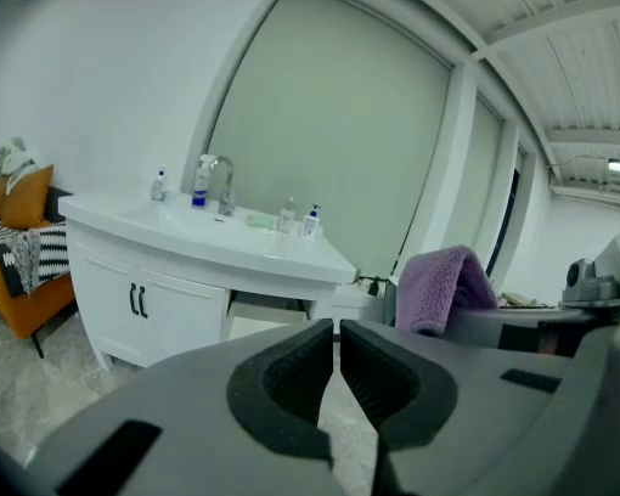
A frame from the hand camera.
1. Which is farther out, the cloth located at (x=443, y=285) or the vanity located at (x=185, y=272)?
The vanity.
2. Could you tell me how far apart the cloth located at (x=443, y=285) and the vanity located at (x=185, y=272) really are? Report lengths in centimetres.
Around 59.8 cm.
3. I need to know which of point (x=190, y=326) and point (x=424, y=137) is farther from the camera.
Point (x=424, y=137).
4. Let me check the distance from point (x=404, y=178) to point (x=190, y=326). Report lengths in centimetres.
Around 151.2 cm.
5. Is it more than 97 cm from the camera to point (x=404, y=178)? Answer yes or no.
Yes.
